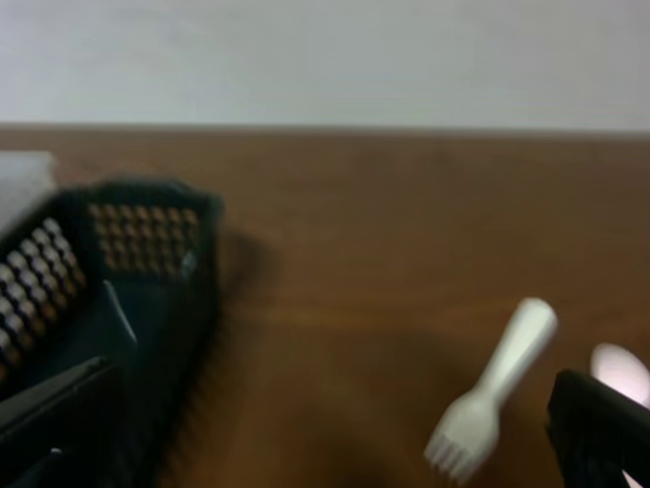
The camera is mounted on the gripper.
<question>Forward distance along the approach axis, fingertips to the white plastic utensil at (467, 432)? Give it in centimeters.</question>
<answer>Around 11.6 cm.</answer>
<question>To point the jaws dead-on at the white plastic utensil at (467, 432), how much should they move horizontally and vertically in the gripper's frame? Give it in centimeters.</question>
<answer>7.5 cm right; 13.9 cm down.</answer>
